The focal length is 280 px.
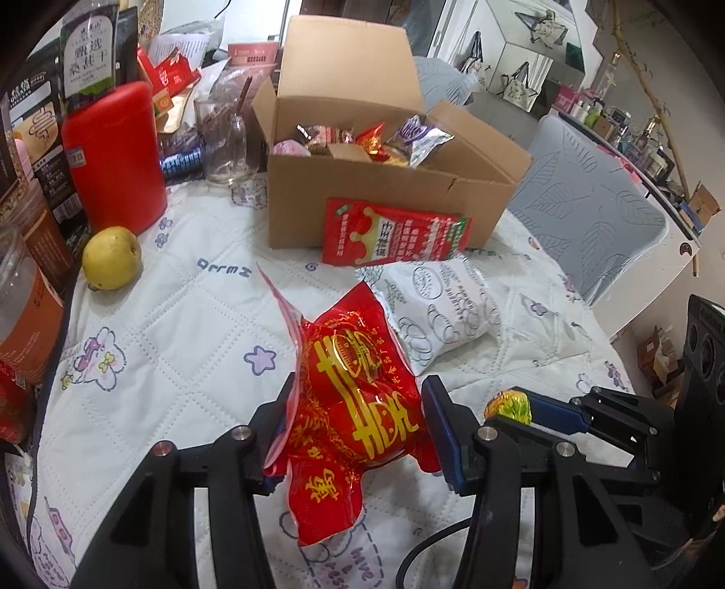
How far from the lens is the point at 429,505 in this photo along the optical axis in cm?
13.5

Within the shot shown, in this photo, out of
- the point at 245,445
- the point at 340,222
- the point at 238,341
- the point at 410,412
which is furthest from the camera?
the point at 340,222

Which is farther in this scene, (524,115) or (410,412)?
(524,115)

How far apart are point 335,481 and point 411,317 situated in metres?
0.12

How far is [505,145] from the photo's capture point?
241mm

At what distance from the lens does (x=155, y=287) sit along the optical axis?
0.576ft

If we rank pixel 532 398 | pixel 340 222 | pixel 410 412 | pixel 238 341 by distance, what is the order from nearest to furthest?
pixel 410 412, pixel 532 398, pixel 238 341, pixel 340 222

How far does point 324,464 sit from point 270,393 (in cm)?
7.9

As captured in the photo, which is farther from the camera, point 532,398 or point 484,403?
point 484,403

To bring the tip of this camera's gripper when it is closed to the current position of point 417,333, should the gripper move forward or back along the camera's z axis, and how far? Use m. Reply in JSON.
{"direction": "forward", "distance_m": 0.055}

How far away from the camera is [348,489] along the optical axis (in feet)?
0.30

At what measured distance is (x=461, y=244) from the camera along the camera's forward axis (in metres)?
0.24

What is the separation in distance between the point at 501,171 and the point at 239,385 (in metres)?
0.31

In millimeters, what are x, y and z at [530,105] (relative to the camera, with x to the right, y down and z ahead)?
(1503, -1794, 1637)

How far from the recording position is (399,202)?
212mm

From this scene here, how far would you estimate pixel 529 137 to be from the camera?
1.51 meters

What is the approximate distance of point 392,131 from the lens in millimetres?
371

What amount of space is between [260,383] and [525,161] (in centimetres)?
30.8

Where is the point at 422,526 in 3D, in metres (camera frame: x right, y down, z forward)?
(0.037, 0.132, 0.126)

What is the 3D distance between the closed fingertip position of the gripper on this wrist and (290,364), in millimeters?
63

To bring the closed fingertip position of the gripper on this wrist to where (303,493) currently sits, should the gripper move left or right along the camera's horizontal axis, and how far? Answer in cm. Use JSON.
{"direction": "left", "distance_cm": 2.1}

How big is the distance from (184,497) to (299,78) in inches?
17.97

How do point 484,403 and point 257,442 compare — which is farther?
point 484,403

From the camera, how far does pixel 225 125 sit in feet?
0.72

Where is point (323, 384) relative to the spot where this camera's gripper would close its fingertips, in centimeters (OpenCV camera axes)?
(-1.4, -0.5, -2.7)

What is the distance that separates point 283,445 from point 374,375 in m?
0.05

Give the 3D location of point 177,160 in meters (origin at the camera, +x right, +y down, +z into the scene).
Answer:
(-0.241, -0.192, 0.269)
